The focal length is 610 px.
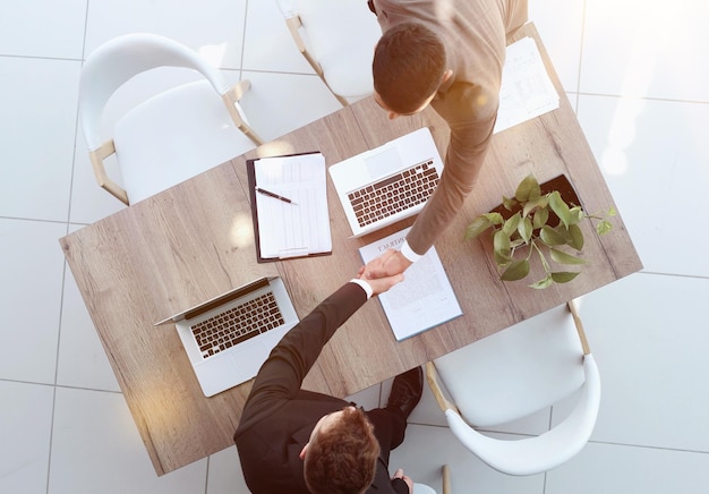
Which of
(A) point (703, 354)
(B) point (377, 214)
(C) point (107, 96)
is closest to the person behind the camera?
(B) point (377, 214)

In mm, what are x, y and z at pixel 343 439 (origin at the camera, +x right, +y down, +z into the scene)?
(-27, 474, 1502)

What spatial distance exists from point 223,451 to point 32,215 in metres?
1.39

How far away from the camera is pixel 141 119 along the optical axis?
2229mm

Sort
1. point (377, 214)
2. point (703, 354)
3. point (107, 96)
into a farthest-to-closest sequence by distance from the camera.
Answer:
point (703, 354) → point (107, 96) → point (377, 214)

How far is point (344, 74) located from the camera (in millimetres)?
2217

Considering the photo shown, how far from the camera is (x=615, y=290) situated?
2568mm

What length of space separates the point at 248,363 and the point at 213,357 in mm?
108

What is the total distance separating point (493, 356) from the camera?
211cm

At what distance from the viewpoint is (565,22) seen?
8.59ft

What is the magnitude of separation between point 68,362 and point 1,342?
336 mm

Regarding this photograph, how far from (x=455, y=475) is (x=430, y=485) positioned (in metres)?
0.11

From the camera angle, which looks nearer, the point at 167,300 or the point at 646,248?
the point at 167,300

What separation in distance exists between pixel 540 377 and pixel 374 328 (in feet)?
2.21

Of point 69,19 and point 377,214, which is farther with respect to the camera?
point 69,19

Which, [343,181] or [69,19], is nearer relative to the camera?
[343,181]

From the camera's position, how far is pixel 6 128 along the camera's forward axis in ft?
9.29

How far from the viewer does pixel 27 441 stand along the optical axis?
2750mm

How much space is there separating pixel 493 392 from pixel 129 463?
1650 mm

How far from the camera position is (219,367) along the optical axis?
1858 mm

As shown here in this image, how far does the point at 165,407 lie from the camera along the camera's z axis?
1.88 metres

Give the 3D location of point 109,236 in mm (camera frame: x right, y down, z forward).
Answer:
(-778, -34, 1930)

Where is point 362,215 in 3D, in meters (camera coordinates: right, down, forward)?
(0.03, -0.09, 1.82)
